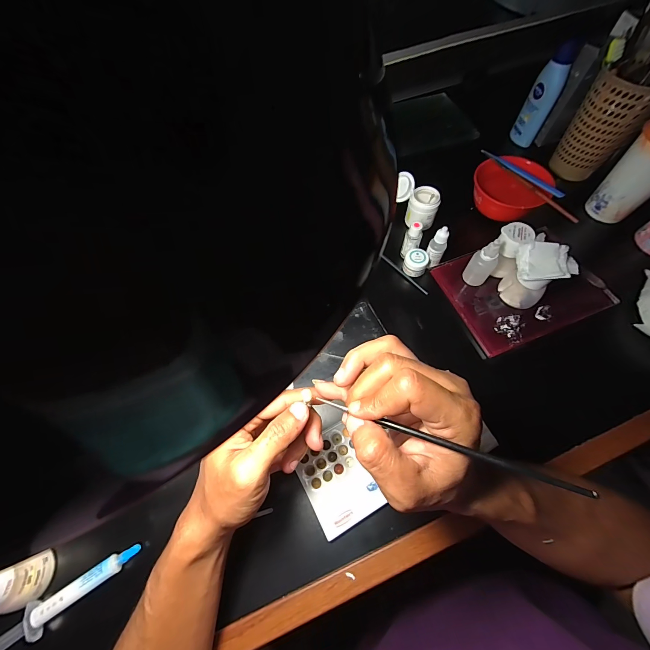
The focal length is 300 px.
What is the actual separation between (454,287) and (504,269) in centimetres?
6.8

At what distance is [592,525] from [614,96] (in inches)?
20.71

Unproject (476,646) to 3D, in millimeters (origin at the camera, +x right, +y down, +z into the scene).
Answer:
(139, 296, 277)

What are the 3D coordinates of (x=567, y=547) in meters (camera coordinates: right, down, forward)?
(0.193, 0.178, 0.241)

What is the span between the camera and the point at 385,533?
1.002 ft

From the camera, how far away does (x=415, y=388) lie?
17.0 cm

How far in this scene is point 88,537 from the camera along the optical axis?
1.152 feet

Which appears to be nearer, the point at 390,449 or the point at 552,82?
the point at 390,449

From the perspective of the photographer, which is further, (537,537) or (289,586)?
(289,586)

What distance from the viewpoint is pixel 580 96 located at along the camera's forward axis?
18.50 inches

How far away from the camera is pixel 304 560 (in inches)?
11.81

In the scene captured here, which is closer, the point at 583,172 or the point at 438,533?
the point at 438,533

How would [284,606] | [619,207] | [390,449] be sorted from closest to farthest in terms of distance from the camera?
1. [390,449]
2. [284,606]
3. [619,207]

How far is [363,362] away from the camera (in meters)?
0.212

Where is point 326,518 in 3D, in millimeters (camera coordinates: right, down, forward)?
(2, 195, 304)

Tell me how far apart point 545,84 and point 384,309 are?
45.1cm

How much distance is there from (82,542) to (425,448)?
41.0 cm

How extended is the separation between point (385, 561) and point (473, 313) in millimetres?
301

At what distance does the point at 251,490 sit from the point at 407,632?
33.4 cm

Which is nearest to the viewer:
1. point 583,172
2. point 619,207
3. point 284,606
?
point 284,606

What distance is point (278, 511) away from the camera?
12.52 inches

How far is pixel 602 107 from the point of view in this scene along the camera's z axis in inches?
16.65

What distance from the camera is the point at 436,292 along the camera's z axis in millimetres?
425
